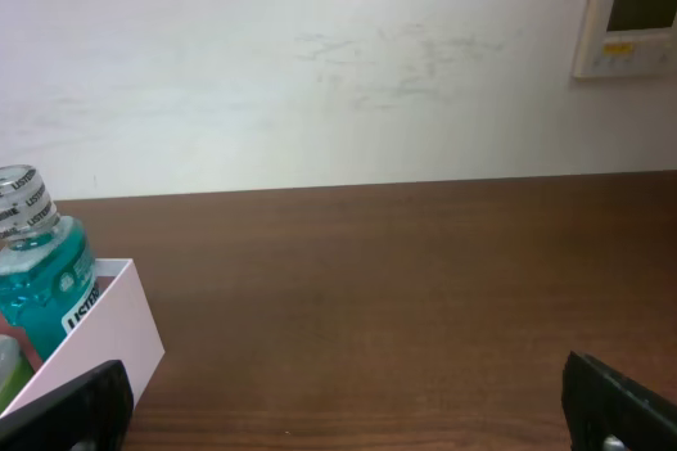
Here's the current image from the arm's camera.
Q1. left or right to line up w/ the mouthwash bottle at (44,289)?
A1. left

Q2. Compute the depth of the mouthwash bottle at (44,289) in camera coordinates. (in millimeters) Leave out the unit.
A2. 224

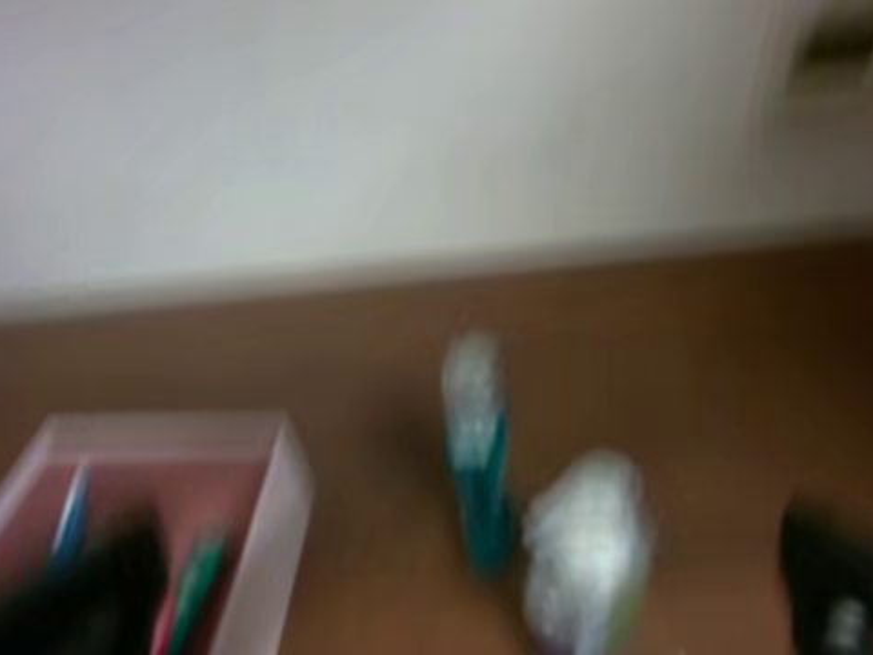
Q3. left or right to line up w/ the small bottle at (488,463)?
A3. right

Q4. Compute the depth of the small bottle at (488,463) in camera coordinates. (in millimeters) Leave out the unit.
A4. 359

